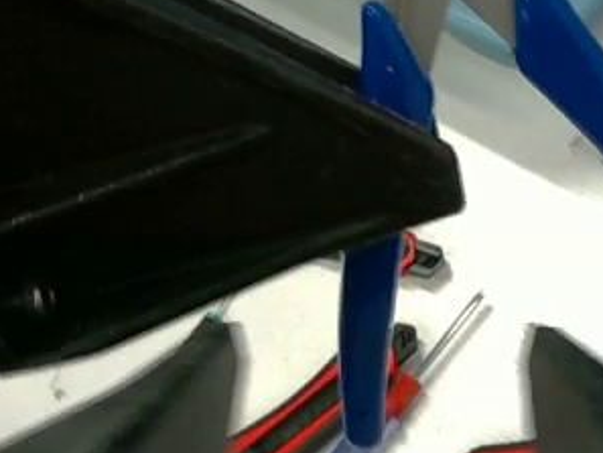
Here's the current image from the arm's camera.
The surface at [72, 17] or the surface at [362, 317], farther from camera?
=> the surface at [362, 317]
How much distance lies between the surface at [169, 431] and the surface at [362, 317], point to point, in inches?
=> 2.1 inches
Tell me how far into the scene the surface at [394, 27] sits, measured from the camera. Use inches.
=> 5.3 inches
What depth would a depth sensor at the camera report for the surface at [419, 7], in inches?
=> 5.2 inches
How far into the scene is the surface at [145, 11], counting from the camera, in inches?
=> 4.5 inches
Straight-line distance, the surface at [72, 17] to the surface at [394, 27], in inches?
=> 2.0 inches
